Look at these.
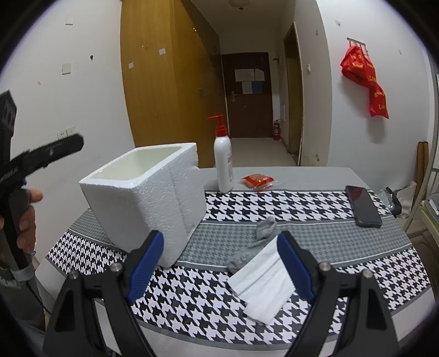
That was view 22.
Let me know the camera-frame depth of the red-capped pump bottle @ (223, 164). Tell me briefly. About 0.411 m from the camera.
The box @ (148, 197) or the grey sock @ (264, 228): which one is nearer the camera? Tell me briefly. The box is closest.
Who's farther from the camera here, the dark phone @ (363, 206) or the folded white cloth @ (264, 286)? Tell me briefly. The dark phone sits farther back.
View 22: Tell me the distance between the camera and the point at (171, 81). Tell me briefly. Around 1.210 m.
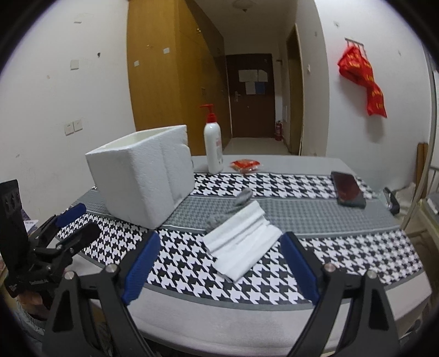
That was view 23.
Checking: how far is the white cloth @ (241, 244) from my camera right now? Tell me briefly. Depth: 0.242 m.
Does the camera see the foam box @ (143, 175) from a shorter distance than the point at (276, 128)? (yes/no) Yes
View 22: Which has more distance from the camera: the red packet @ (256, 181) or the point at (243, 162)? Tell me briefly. It's the point at (243, 162).
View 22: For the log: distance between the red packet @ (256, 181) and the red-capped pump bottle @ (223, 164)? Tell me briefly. Roughly 0.102 m in a straight line.
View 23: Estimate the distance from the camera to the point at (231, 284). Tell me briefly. It's 0.195 m away.
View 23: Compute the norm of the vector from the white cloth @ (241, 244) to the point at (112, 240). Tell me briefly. About 0.251 m apart.
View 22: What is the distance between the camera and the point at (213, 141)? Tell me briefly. The camera is 2.505 m from the point at (213, 141).
